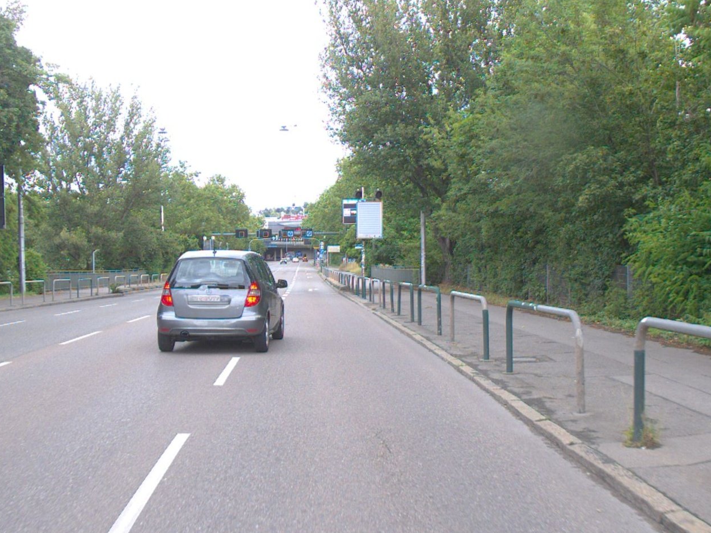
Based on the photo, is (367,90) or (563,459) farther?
(367,90)

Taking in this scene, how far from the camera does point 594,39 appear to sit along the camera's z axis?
71.7 ft

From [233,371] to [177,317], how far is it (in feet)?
6.04

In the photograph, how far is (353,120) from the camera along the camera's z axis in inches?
1800

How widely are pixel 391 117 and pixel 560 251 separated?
76.3ft

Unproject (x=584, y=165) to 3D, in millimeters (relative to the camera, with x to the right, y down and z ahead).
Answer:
(5168, -2181, 20887)

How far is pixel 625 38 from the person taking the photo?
2271 cm

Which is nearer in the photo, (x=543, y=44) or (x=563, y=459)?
(x=563, y=459)

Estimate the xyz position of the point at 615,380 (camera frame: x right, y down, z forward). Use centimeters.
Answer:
(299, 125, 1069)

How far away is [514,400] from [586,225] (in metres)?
15.3

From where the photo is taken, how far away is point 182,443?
734cm

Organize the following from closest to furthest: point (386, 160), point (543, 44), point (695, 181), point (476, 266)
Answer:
point (695, 181) → point (543, 44) → point (476, 266) → point (386, 160)

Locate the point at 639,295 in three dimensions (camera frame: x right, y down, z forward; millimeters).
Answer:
(5984, 585, 19544)

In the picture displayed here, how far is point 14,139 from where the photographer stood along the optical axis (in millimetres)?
35639

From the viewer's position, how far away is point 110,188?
77.9m

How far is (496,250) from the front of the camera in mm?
37956

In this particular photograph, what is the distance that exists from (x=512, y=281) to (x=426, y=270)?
56.6ft

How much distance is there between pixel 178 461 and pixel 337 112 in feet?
161

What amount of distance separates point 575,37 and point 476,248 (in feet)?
63.9

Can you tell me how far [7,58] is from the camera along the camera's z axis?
33420 mm

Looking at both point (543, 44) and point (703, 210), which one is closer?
point (703, 210)

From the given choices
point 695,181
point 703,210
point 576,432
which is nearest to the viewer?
point 576,432

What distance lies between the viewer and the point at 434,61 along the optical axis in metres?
43.1
